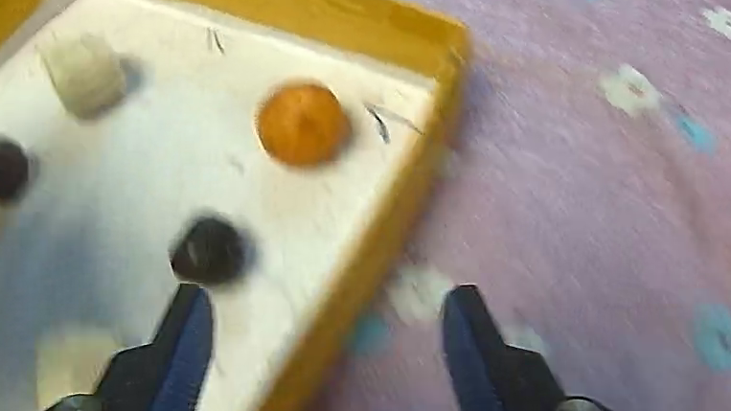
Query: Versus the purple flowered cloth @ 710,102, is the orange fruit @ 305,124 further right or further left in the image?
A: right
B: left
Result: B
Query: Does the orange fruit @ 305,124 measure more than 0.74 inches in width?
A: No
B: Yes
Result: B
